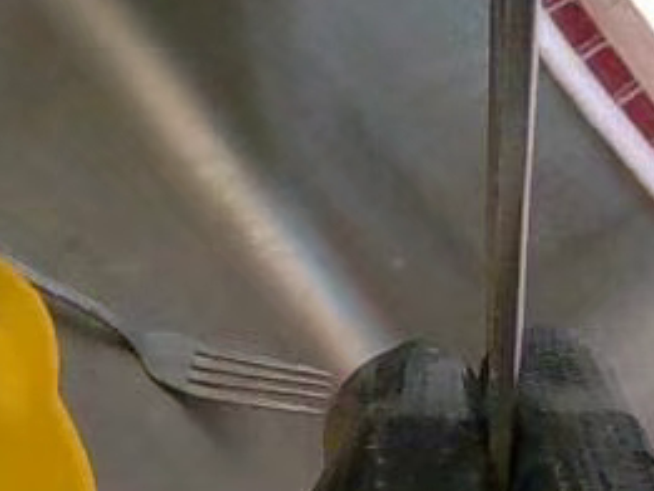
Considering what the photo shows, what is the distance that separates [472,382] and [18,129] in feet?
0.965

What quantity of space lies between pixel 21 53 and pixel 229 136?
0.257 ft

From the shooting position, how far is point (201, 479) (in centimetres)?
31.5

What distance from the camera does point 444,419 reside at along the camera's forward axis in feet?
0.247

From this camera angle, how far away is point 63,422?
0.239 meters

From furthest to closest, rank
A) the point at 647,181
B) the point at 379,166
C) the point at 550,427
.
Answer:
1. the point at 379,166
2. the point at 647,181
3. the point at 550,427

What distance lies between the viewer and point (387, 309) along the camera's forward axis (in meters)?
0.375

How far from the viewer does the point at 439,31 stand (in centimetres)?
34.0

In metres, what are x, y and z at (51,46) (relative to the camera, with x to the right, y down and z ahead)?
(-0.100, -0.072, 0.377)

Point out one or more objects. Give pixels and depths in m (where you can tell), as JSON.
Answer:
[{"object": "fork", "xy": [169, 356], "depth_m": 0.333}, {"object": "metal utensil", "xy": [512, 31]}]

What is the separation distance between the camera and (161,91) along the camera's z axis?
38.6cm

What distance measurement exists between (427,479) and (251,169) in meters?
0.320

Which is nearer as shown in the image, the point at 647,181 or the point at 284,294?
the point at 647,181

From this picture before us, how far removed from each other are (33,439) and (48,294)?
0.089m

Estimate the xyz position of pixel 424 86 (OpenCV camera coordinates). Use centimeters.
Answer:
(3.4, -5.4, 34.8)

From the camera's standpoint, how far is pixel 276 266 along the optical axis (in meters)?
0.378

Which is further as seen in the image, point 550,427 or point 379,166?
point 379,166

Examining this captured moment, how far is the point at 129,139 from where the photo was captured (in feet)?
1.236
